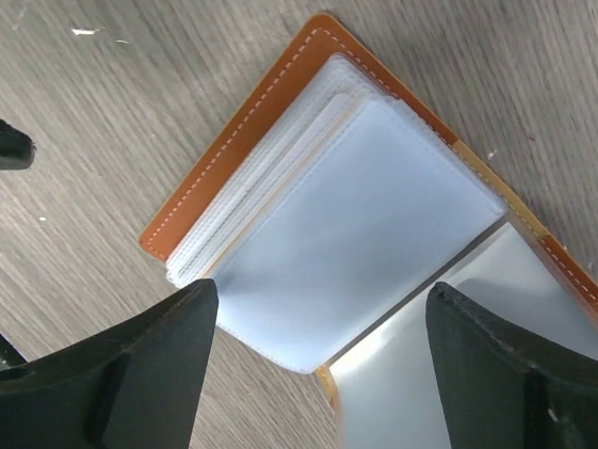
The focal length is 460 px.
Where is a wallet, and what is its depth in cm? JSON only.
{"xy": [337, 208], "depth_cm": 13.7}
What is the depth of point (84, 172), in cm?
16.1
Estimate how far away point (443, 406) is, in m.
0.128
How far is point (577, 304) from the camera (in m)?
0.127
